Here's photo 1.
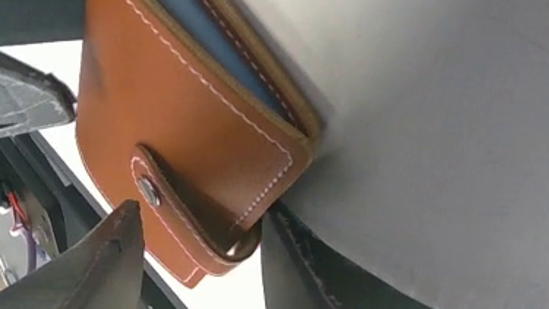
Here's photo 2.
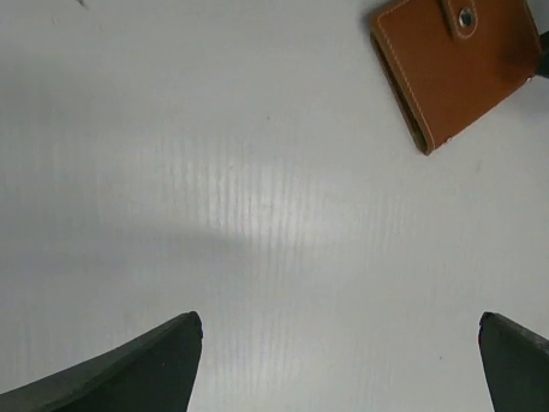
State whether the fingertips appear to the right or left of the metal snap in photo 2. Left
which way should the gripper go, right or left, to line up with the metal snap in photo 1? Left
